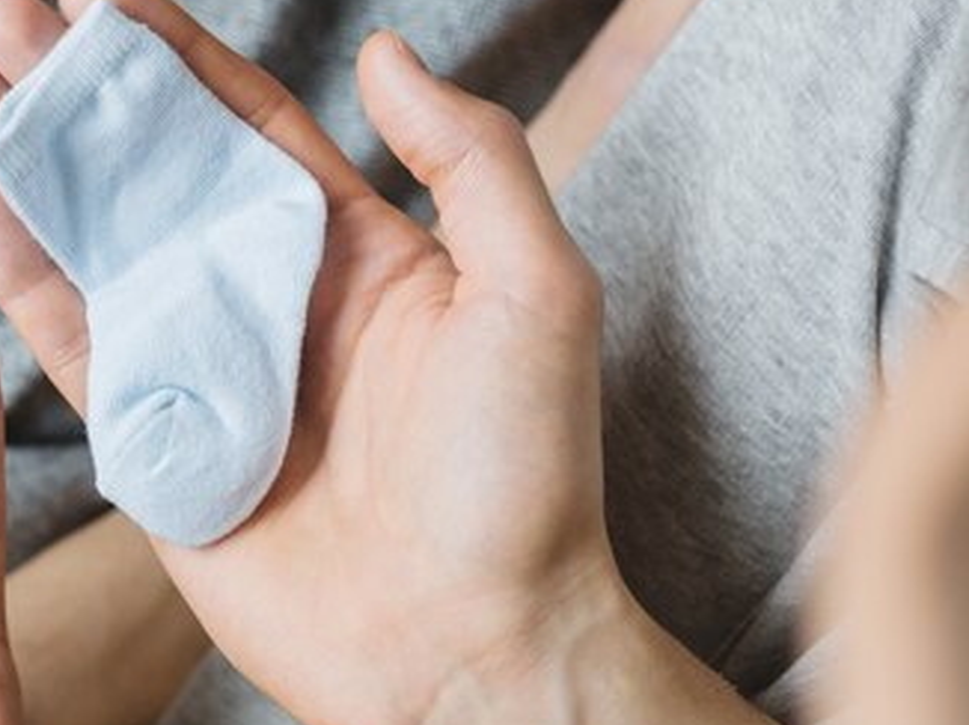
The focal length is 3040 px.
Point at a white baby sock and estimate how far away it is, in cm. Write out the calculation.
Pixel: (164, 268)
Endpoints: (93, 7), (236, 524)
Span in the image = √((236 - 93)² + (524 - 7)²) = 536 px
Actual span ≈ 10.7 cm
Depth = focal length × actual span / span in the image = 3040 × 10.7 / 536 = 60.7 cm
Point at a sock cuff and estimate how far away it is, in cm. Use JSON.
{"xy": [69, 87], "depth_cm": 60.4}
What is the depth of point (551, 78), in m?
0.74
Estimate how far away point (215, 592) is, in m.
0.60
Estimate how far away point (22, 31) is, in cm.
60.9
